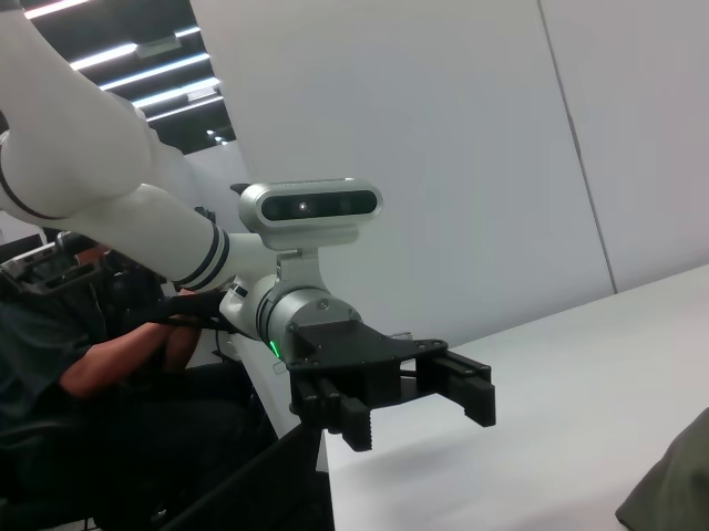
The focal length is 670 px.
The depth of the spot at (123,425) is 141.2 centimeters.
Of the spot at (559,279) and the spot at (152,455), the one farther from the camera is the spot at (152,455).
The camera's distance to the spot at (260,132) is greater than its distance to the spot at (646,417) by 32.1 centimeters.
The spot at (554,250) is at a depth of 86.8 centimeters.
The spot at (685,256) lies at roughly 88.0 centimeters from the camera.
